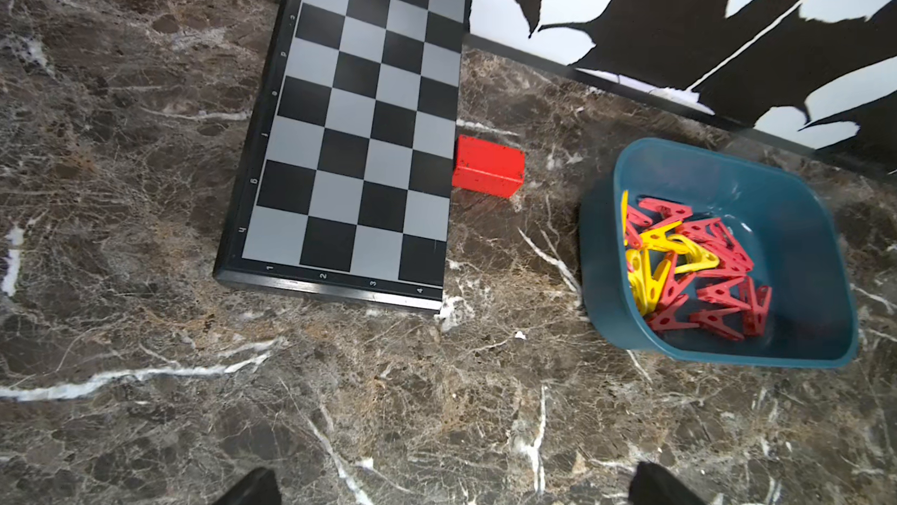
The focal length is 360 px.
What would a ruler say the small red block at (x=490, y=165) is, lengthwise? Answer in inches.
=> It's about 2.2 in long.
The black-and-grey checkered board at (x=349, y=212) — depth? Answer in inches.
=> Its depth is about 9.8 in.
Find the real distance, not the image one, between the small red block at (x=490, y=165) and the black-and-grey checkered board at (x=349, y=212). Answer in inches.
=> Roughly 4.6 in in a straight line.
The small red block at (x=490, y=165) or the small blue box at (x=767, y=206), farther from camera?
=> Farther: the small blue box
